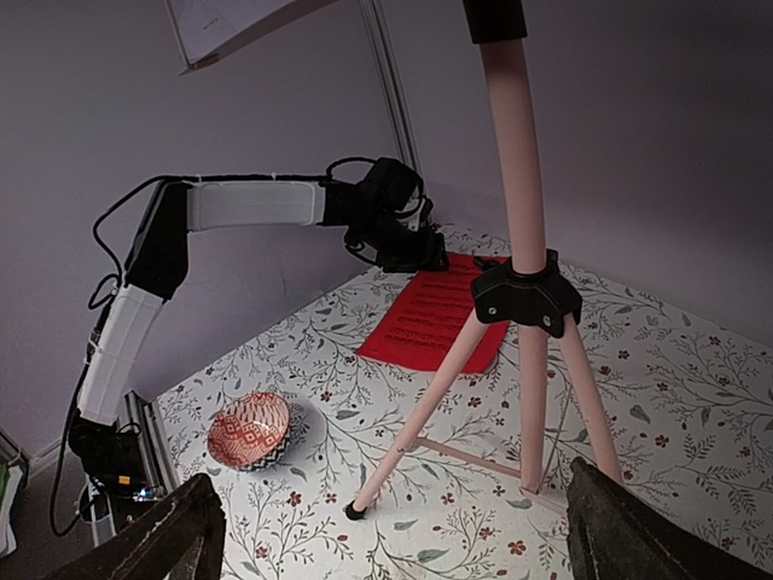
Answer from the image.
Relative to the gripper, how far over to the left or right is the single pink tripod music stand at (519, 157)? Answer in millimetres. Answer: right by 58
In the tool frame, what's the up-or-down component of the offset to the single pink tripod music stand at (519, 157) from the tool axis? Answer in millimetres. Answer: up by 67
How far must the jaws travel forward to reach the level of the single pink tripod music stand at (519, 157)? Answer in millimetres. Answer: 118
